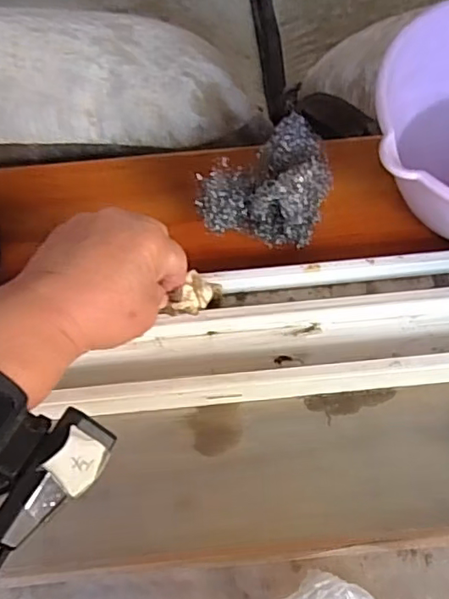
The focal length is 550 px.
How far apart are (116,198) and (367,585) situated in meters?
1.007

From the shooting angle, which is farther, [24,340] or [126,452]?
[126,452]

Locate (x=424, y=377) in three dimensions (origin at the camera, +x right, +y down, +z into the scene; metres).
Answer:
(0.133, 0.053, 0.352)

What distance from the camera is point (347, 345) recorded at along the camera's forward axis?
38.3 centimetres

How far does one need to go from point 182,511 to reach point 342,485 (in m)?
0.112

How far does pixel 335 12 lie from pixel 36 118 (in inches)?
35.51

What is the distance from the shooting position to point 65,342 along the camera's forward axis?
0.279 m

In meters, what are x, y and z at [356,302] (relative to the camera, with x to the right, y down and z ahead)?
(0.095, 0.004, 0.389)

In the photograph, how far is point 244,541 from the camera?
364 mm

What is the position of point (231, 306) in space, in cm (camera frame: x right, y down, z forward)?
(0.6, 0.7, 40.9)

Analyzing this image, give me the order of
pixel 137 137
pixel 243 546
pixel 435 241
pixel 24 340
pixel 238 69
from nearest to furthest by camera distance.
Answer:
pixel 24 340, pixel 243 546, pixel 435 241, pixel 137 137, pixel 238 69

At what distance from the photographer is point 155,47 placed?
53.4cm

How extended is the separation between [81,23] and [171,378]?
0.348m

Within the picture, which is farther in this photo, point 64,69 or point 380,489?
point 64,69

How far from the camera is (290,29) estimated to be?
1216 mm

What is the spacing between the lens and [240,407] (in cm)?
39.0

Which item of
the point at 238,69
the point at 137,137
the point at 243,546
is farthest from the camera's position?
the point at 238,69

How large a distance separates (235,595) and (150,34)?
1.071 meters

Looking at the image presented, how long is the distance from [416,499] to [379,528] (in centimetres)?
3.2

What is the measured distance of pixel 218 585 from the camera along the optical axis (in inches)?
45.36

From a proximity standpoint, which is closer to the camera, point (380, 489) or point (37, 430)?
point (37, 430)

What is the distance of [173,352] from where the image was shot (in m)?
0.392

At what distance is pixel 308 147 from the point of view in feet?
1.375
